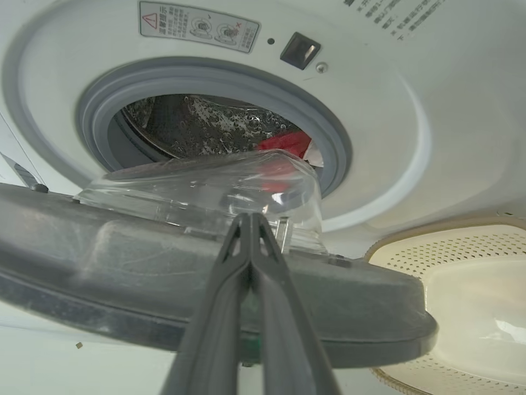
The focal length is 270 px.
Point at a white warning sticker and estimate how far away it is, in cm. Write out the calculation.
Position in the image: (171, 21)
Opposite edges: (139, 16), (256, 35)
Size in the image = √((256 - 139)² + (35 - 16)²) = 119 px
True size ≈ 8.0 cm
Depth = focal length × true size / size in the image = 270 × 8.0 / 119 = 18.2 cm
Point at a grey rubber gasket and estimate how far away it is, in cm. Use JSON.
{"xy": [164, 75], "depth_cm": 21.7}
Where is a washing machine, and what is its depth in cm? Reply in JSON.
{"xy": [431, 89], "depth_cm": 16.5}
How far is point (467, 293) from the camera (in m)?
0.40
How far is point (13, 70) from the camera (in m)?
0.23
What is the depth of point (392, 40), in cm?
14.8
